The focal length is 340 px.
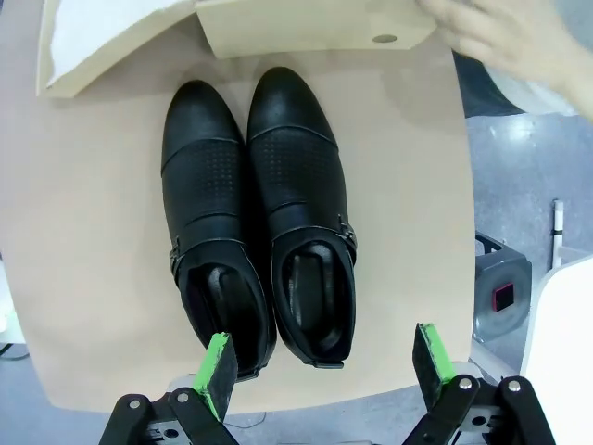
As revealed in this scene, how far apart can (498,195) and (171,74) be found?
1.41 metres

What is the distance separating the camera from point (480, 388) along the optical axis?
3.38 inches

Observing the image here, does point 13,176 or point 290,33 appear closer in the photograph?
point 290,33

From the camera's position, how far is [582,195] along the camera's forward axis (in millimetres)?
1313

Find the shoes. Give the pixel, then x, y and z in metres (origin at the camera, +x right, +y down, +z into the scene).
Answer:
[258,213], at (-0.029, -0.014, 0.272)

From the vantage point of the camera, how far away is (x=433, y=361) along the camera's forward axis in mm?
106

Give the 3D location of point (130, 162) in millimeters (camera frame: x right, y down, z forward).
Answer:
(-173, -71, 318)

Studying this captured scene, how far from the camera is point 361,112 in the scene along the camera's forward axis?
329mm

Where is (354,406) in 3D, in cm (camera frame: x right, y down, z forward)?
(26.9, 79.9, 136.2)

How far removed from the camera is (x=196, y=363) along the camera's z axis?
35.1cm

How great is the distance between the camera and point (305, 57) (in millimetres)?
317

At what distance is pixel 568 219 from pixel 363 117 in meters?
1.67

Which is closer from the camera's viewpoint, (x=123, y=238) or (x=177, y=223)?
(x=177, y=223)

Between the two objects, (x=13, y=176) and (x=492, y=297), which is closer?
(x=13, y=176)

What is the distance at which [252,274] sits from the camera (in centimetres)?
24.7

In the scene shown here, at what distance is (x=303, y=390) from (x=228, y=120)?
306 millimetres

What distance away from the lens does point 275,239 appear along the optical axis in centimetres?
24.5

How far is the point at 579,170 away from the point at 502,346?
3.342 ft
